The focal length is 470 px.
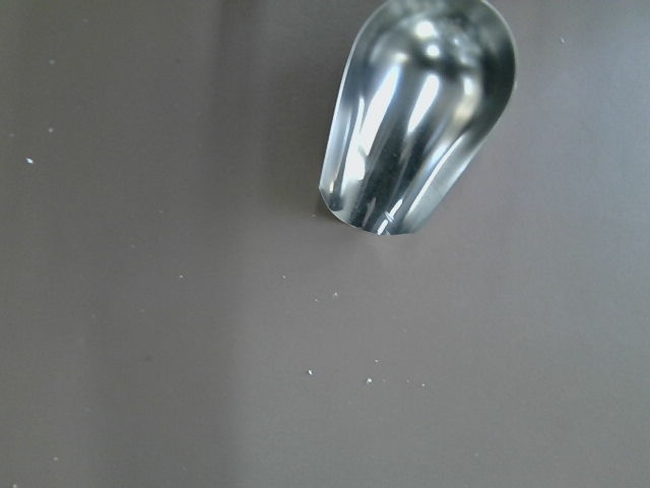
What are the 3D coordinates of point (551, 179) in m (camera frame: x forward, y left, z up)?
(0.316, -0.152, 0.042)

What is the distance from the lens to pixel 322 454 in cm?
31.6

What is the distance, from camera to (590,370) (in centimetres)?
32.5

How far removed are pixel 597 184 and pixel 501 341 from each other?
0.125 metres

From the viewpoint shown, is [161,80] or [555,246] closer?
[161,80]

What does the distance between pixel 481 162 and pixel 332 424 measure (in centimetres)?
20.2

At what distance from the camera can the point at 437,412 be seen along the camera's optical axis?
32.0 centimetres

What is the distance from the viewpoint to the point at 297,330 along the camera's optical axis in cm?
31.1

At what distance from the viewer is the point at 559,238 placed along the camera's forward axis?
1.045 ft

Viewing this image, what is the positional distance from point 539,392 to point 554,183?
14.4 centimetres

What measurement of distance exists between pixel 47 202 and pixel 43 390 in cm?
12.1

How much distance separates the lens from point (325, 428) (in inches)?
12.42

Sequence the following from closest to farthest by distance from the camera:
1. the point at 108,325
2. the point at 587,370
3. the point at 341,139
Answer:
the point at 341,139 → the point at 108,325 → the point at 587,370

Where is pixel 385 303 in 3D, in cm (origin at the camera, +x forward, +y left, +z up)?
(31.4, -3.9, -4.1)

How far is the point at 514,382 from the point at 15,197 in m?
0.349

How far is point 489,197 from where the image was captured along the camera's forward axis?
12.37 inches

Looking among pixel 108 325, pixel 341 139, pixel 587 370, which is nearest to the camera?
pixel 341 139

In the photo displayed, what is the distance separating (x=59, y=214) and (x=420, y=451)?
28.5 cm

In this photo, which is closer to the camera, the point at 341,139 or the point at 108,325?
the point at 341,139

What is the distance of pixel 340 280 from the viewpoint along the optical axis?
1.020 feet

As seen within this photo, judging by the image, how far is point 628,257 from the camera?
0.322 metres

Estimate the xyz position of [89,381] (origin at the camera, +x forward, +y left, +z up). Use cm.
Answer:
(30.4, 15.3, -9.0)
